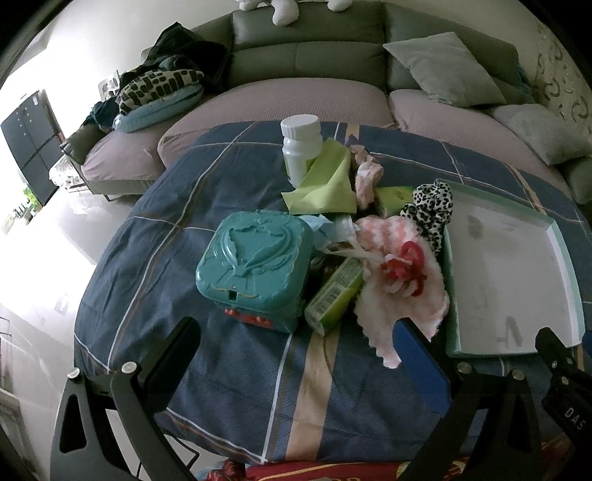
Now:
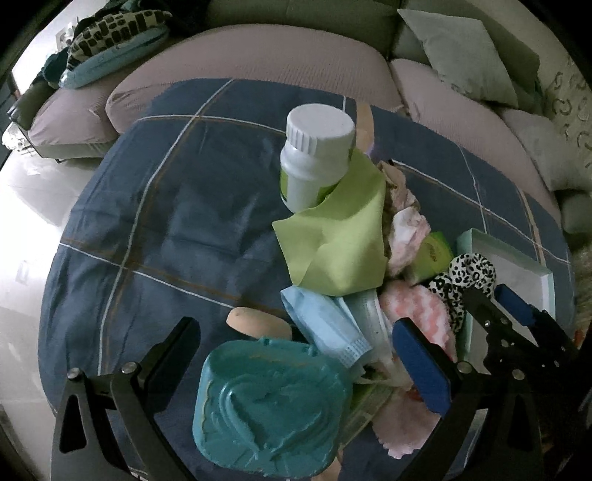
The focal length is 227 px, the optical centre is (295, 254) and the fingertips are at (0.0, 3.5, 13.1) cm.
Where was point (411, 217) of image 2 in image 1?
[368, 166]
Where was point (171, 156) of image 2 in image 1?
[215, 165]
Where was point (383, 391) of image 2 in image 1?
[352, 268]
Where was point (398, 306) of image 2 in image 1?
[368, 222]
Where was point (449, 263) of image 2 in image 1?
[412, 194]
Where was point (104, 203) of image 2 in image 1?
[166, 191]
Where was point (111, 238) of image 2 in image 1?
[170, 209]
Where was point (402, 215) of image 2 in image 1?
[362, 166]
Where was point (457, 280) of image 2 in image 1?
[418, 201]
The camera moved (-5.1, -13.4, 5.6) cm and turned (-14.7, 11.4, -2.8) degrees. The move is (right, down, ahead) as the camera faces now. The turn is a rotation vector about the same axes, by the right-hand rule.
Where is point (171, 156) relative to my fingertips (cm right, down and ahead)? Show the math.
In image 1: (215, 165)
Lens distortion: large, but it mostly cancels out here
Without the rotation = (215, 165) rotated by (14.7, -11.4, 2.8) degrees = (148, 67)
Shift in y = 67 − 156 = -89 px
Pixels from centre = 67 − 254 = -187 px
Depth = (focal length × move down − pixels from centre × move ahead) / shift = (227 × (-13.4) − (-187) × 5.6) / (-89) = (-3041.8 − (-1047.2)) / (-89) = -1994.6 / (-89) = 22.4 cm
Right of the camera ≈ -14.7 cm
Down from the camera ≈ -11.7 cm
From the fingertips = (right, down, depth) − fingertips = (-14.7, -11.7, 22.4) − (0.0, 3.5, 13.1) = (-14.7, -15.2, 9.3) cm
Would the fingertips close on that exact spot? no
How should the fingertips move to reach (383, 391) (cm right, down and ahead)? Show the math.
In image 1: (352, 268)
Lens distortion: too large to triangulate
Estimated depth ≈ 13.2 cm
Right of the camera ≈ 6.3 cm
Down from the camera ≈ 9.8 cm
From the fingertips = (right, down, depth) − fingertips = (6.3, 9.8, 13.2) − (0.0, 3.5, 13.1) = (6.3, 6.3, 0.1) cm
Would the fingertips close on that exact spot? no
